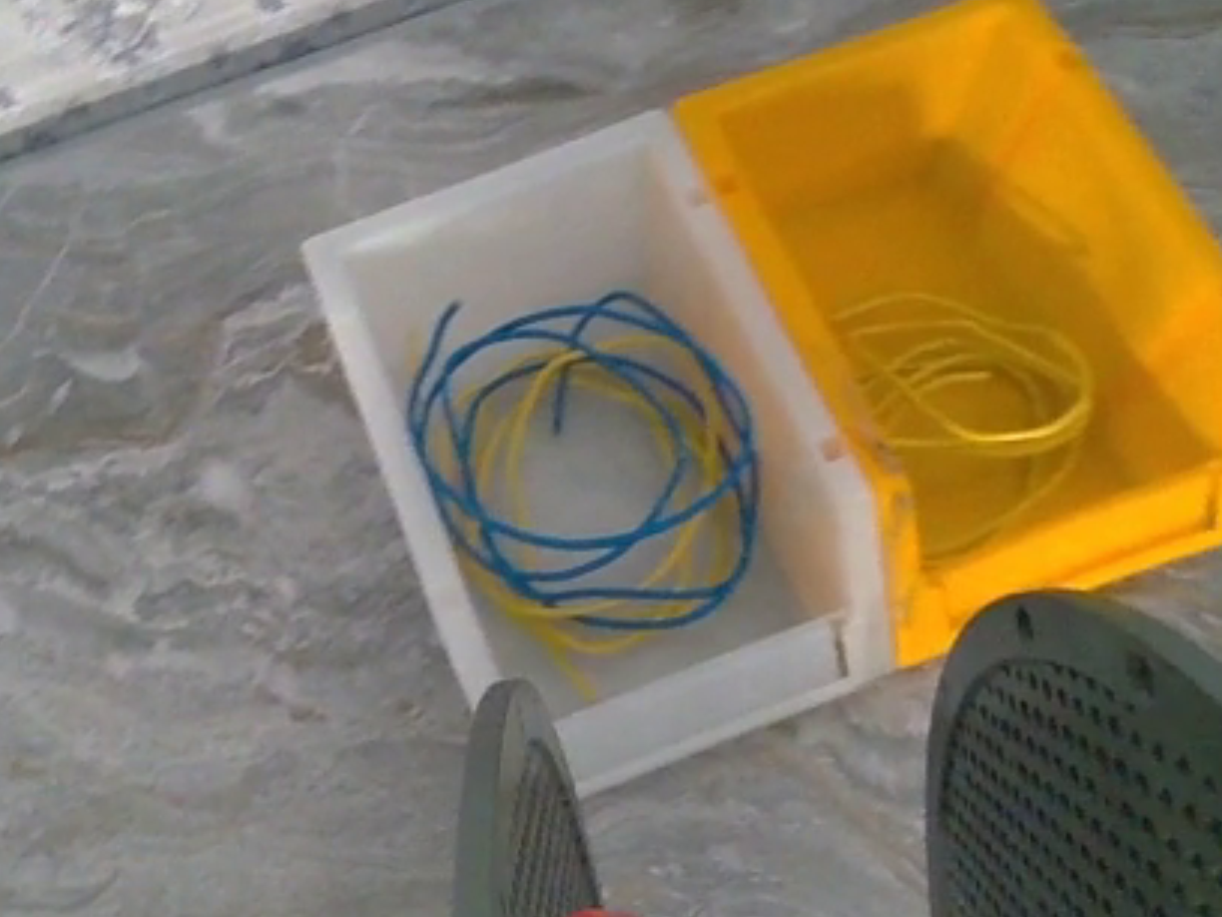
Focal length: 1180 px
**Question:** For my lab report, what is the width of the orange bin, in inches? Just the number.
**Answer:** 4.8

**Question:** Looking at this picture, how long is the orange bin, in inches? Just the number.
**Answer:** 7.2

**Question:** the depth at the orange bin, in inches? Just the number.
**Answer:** 16.5

